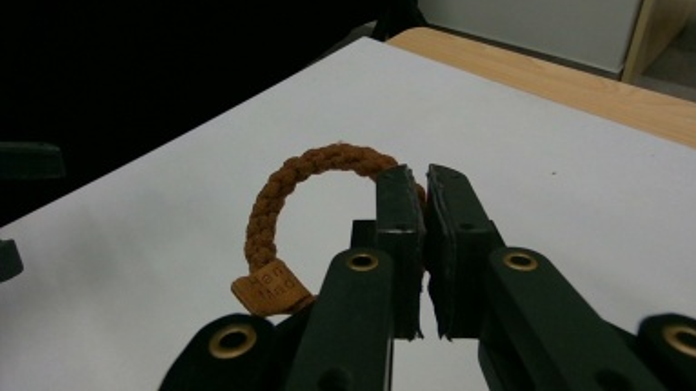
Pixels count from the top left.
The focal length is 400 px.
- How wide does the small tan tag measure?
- 1.1 cm.
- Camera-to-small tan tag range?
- 8.1 cm.
